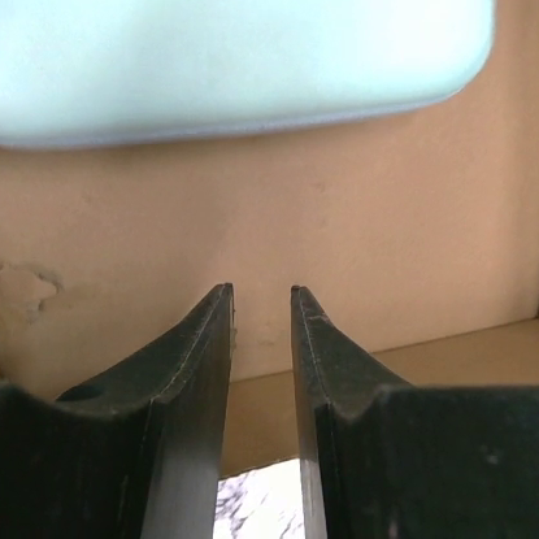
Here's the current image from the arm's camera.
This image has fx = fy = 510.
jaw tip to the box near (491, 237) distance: 13.7 cm
